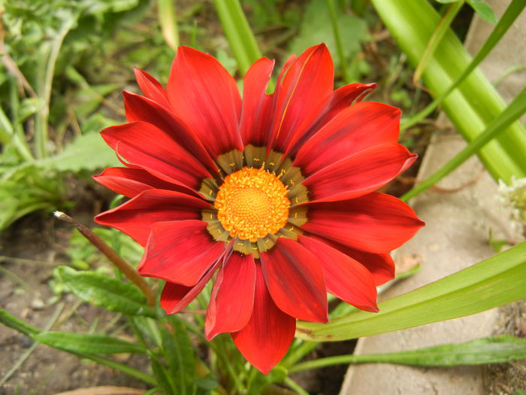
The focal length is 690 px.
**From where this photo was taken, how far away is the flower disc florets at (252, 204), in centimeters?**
17.9 centimeters

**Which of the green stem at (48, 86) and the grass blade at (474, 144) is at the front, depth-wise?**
The grass blade

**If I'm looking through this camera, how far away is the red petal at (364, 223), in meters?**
0.166 meters

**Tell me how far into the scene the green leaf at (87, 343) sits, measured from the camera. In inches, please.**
7.2 inches

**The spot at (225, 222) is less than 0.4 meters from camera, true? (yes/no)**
Yes

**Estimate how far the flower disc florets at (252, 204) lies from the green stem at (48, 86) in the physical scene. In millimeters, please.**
109 millimeters

